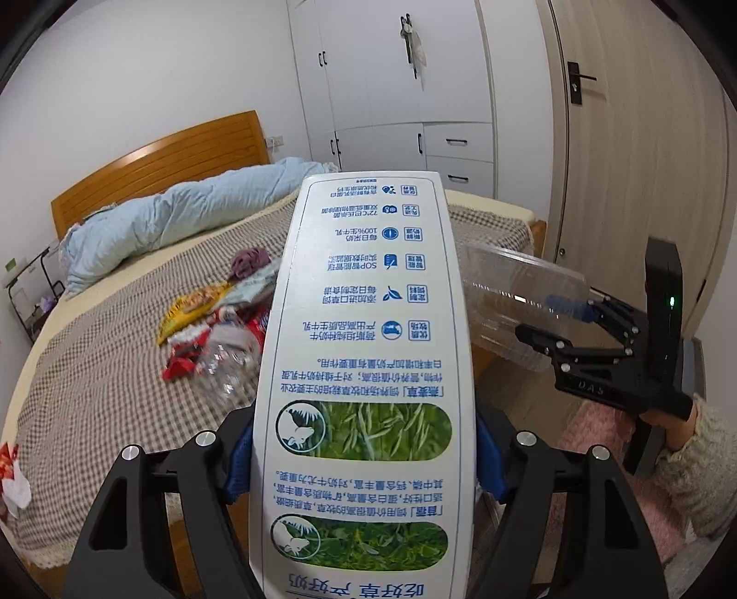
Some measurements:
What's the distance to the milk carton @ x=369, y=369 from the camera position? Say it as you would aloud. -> four inches
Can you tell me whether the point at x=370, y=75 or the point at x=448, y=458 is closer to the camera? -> the point at x=448, y=458
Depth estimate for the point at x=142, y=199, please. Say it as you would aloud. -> thirty-seven inches
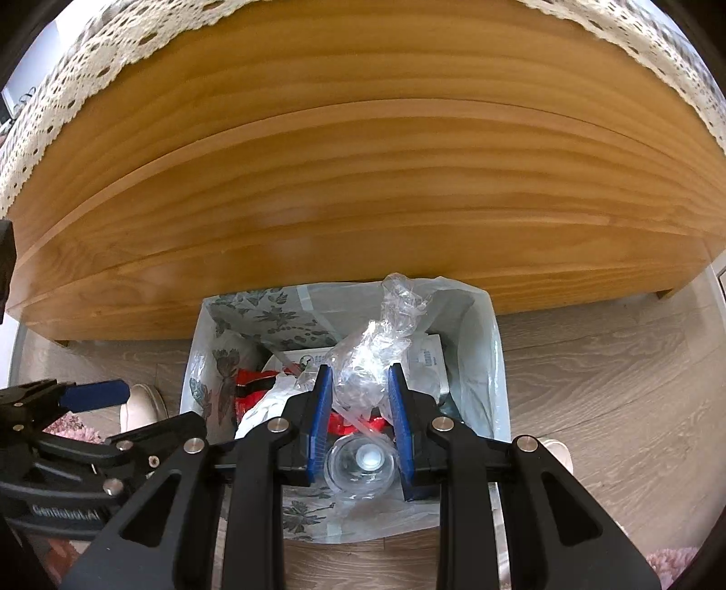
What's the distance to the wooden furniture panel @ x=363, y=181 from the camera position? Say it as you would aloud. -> six inches
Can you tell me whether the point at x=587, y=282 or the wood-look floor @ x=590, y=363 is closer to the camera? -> the point at x=587, y=282
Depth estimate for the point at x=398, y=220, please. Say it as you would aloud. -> seven inches
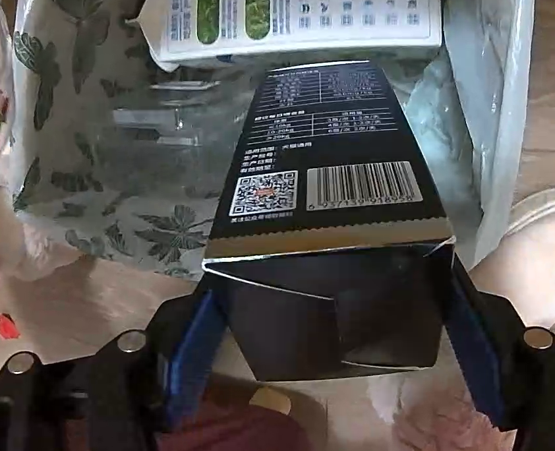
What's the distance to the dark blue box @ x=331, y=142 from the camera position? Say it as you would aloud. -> five inches
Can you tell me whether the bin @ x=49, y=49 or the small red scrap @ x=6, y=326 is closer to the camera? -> the bin
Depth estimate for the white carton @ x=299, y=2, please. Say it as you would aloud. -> nine inches
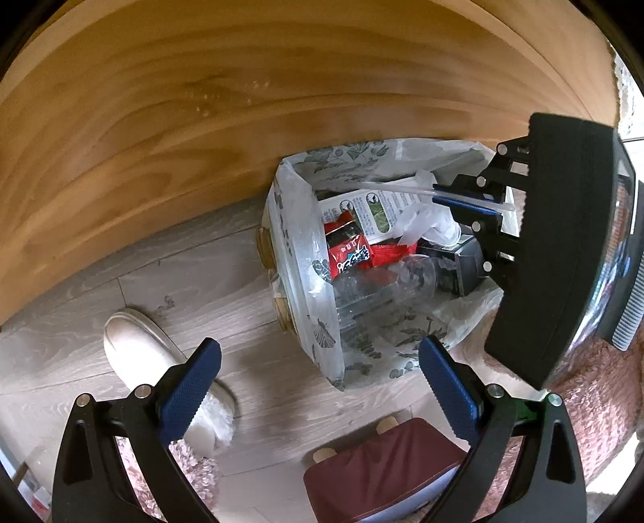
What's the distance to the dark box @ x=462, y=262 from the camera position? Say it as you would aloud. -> ten inches
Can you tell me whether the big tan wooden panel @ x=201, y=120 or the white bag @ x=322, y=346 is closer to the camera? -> the big tan wooden panel
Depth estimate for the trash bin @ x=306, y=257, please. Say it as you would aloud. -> seven inches
